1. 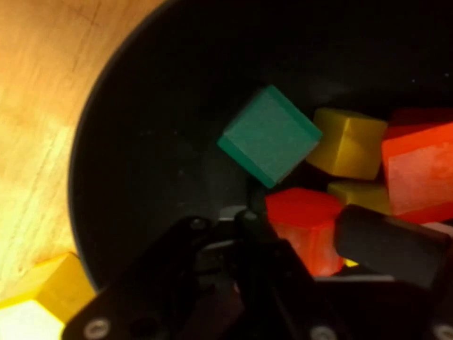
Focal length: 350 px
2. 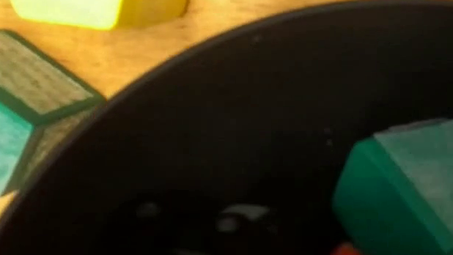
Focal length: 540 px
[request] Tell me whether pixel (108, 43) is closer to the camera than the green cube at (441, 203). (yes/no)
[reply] no
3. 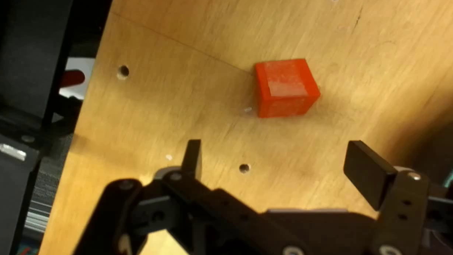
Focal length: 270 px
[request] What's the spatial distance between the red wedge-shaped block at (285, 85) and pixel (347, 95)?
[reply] It's about 68mm.
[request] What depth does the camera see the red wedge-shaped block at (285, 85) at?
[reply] Roughly 189mm.
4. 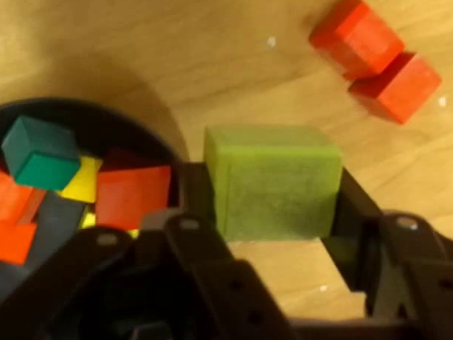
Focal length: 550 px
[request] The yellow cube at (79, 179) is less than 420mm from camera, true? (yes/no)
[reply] yes
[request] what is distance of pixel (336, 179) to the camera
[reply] Approximately 155mm.
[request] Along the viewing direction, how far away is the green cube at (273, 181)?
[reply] I'd estimate 154mm.
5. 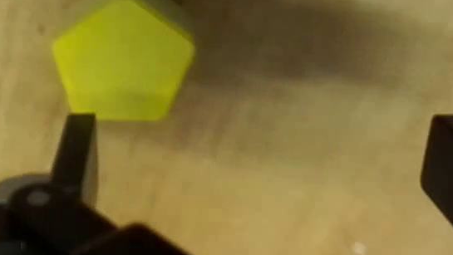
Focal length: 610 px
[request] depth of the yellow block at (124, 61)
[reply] Approximately 169mm.
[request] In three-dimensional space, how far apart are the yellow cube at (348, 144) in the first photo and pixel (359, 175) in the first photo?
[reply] Somewhere around 17mm.
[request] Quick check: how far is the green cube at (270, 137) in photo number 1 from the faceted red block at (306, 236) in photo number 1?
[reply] Estimated: 44mm.
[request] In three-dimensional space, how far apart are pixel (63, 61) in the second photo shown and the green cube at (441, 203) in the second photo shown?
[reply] 129mm
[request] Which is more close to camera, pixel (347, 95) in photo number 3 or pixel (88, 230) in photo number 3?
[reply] That's pixel (88, 230) in photo number 3.
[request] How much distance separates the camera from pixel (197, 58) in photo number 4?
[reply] About 341mm.
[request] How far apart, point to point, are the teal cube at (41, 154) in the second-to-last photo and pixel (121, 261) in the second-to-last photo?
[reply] It comes to 181mm.
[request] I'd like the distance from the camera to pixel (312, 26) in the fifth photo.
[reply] Close to 216mm.
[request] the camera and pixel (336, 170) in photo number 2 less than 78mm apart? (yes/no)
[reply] no
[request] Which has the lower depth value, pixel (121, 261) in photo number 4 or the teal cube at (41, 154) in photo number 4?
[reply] Pixel (121, 261) in photo number 4 sits closer.
